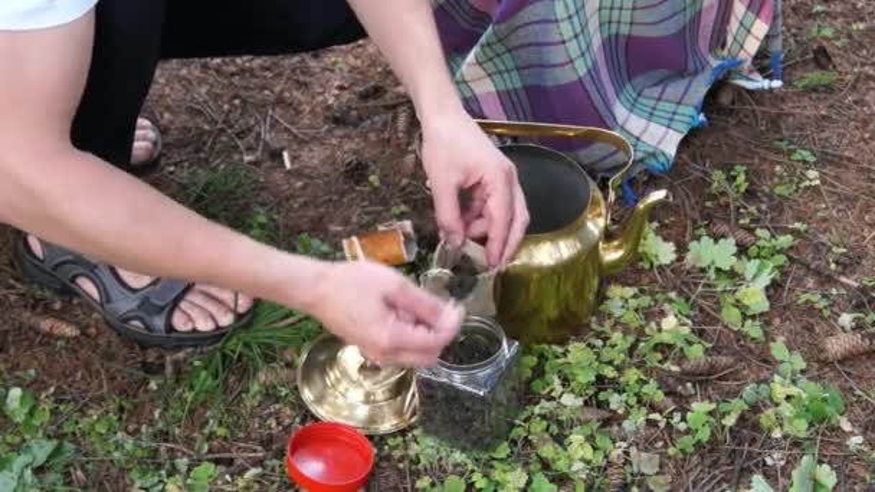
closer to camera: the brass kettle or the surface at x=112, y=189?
the surface at x=112, y=189
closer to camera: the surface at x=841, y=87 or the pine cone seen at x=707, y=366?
the pine cone seen at x=707, y=366
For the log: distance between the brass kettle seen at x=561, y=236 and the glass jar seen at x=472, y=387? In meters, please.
0.20 m
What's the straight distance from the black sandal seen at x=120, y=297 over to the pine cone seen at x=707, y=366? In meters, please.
0.71 m
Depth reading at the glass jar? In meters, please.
1.69 m
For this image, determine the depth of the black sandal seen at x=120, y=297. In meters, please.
1.89 m
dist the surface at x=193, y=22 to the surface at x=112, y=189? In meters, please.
0.49 m
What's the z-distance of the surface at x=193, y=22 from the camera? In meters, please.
1.89 m
